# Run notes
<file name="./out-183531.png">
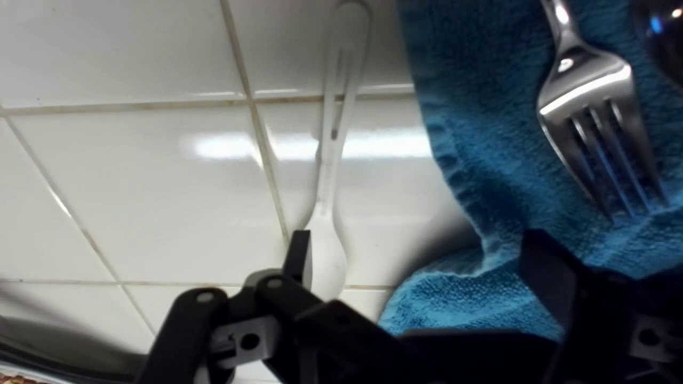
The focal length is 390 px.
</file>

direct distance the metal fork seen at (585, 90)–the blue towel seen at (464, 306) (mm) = 115
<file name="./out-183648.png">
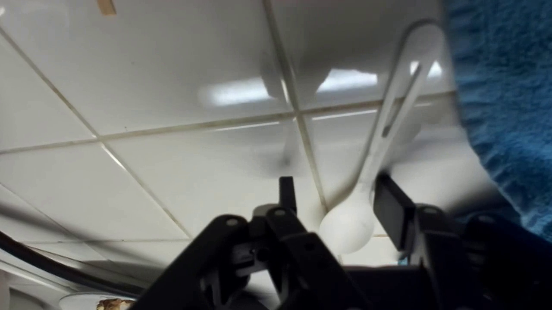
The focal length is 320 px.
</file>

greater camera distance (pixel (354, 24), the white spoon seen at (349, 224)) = white spoon seen at (349, 224)
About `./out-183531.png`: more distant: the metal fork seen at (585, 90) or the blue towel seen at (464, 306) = blue towel
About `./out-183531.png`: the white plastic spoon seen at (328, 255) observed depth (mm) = 201
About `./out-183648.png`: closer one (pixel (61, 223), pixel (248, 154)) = pixel (248, 154)
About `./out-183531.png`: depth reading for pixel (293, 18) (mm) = 130
